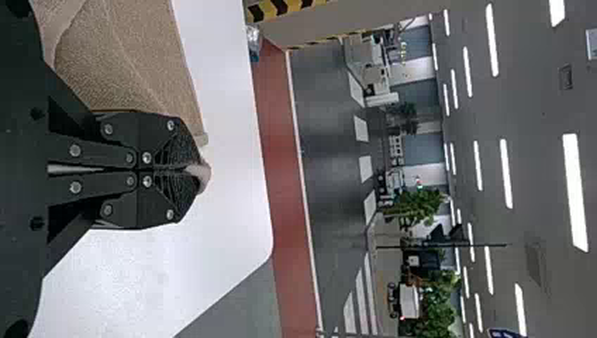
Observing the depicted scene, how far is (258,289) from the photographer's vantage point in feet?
7.174

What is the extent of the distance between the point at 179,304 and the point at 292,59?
329.8cm

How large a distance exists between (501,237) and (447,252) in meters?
7.276

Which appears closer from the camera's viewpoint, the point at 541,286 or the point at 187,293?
the point at 187,293

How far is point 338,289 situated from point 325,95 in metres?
2.766

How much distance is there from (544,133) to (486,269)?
5.419 m

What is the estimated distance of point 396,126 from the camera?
14.080 metres

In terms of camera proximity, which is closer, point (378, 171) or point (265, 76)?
point (265, 76)

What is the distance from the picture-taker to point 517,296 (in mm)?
5574

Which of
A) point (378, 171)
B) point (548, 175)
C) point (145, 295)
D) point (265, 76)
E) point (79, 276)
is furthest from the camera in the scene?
point (378, 171)

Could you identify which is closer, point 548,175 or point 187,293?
point 187,293

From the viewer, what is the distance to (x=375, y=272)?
667.5cm

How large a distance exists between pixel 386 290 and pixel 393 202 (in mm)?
2500

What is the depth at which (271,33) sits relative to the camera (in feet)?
8.250

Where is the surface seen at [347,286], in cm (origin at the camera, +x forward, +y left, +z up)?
(443.0, -63.8, -172.7)

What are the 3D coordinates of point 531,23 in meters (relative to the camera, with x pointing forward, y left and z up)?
(3.884, -2.929, 1.853)

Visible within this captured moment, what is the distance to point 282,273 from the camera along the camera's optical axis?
2.550 metres

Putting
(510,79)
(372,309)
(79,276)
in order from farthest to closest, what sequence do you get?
(372,309)
(510,79)
(79,276)

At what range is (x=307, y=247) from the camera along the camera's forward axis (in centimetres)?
317.2

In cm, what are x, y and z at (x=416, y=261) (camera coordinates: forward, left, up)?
(1295.8, -480.5, -398.1)

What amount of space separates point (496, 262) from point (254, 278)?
22.765 ft

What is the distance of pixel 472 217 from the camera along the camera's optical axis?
949.1 centimetres

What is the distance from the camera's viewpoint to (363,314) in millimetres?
5202
